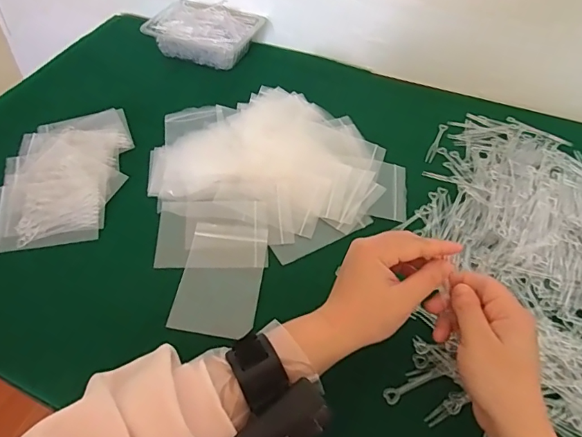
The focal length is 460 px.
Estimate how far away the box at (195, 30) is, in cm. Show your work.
Opposite edges: (146, 21), (248, 47)
True size ~ 18.1 cm
Size in pixels = sqrt((248 - 146)**2 + (47 - 21)**2) = 105 px
Depth = focal length * true size / size in pixels = 460 * 18.1 / 105 = 79.3 cm
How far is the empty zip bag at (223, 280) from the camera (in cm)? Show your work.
Opposite edges: (230, 224), (207, 335)
True size ~ 11.9 cm
Size in pixels = sqrt((230 - 207)**2 + (335 - 224)**2) = 113 px
Depth = focal length * true size / size in pixels = 460 * 11.9 / 113 = 48.4 cm
